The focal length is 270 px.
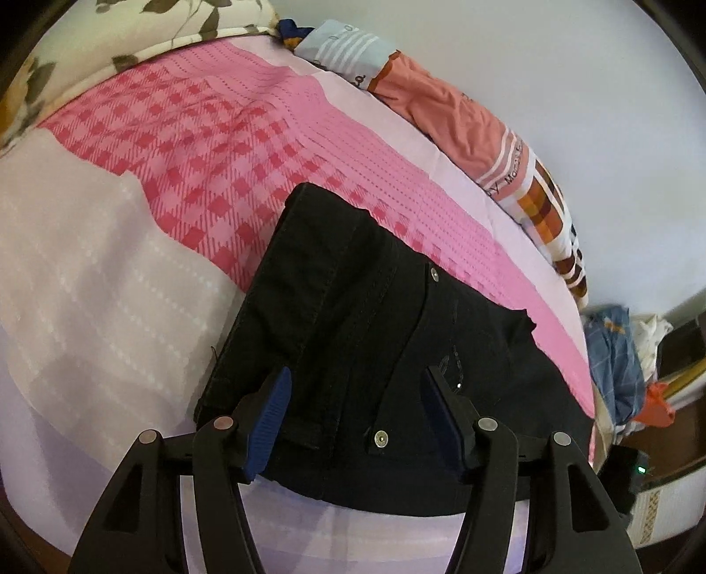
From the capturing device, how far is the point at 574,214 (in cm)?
60.7

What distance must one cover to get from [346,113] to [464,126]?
0.840 ft

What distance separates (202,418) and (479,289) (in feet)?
1.025

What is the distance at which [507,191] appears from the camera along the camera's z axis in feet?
1.568

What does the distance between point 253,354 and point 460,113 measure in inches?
21.28

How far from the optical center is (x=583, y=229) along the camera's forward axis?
0.636 m

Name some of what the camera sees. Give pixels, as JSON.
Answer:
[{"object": "floral pillow", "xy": [132, 39]}]

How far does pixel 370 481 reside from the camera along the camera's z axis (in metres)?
0.130

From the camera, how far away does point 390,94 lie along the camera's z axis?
1.311ft

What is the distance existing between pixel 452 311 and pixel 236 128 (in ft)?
0.779

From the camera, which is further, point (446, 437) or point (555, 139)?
point (555, 139)

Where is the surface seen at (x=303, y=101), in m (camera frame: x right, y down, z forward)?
(-0.060, -0.233, 0.259)

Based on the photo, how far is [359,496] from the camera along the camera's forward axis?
0.413 ft

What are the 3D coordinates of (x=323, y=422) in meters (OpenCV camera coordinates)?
(-0.015, 0.061, 0.123)

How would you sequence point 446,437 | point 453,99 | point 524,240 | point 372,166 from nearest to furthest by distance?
point 446,437, point 372,166, point 453,99, point 524,240

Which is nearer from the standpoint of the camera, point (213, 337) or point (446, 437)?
point (446, 437)

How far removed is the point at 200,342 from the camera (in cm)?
12.8

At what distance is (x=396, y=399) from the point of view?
152 millimetres
